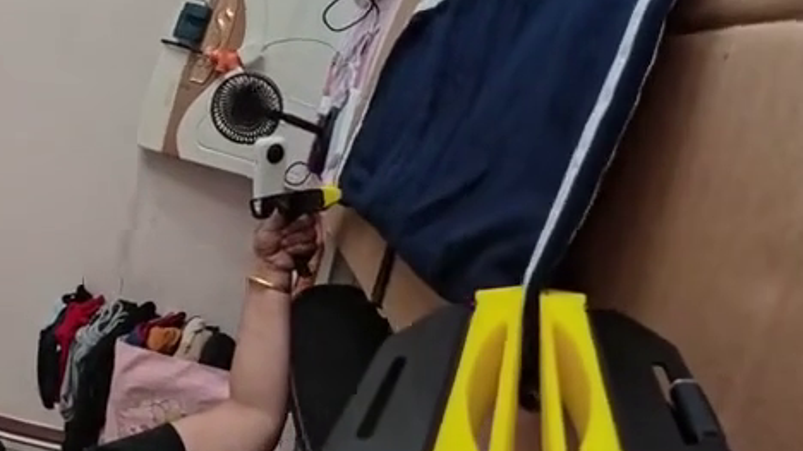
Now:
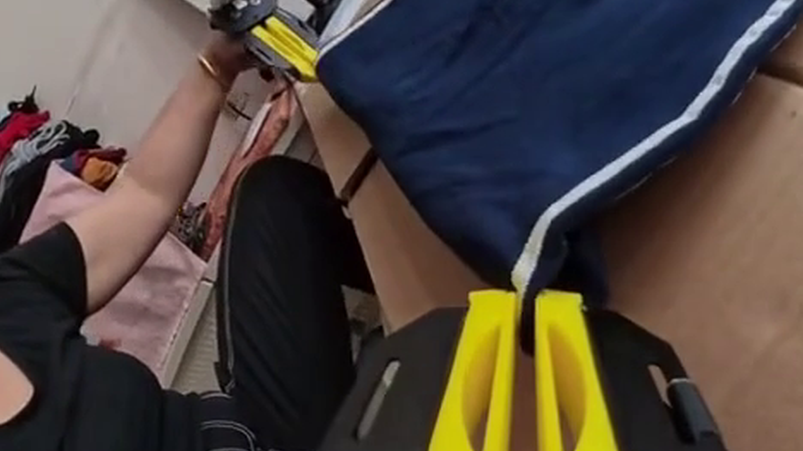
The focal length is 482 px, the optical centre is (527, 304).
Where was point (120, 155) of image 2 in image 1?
[181, 318]
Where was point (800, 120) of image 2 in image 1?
[734, 60]
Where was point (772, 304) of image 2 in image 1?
[765, 263]
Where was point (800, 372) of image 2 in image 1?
out of view
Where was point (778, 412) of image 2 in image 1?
out of view
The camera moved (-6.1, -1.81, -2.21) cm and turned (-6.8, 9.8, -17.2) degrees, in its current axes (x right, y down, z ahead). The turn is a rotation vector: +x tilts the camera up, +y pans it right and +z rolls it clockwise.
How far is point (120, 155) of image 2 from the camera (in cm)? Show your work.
Match in image 1: (181, 318)
Lens distortion: too large to triangulate
Depth: about 194.7 cm
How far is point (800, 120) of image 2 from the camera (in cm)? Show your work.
Match in image 1: (734, 60)
Lens distortion: too large to triangulate
Depth: about 29.3 cm
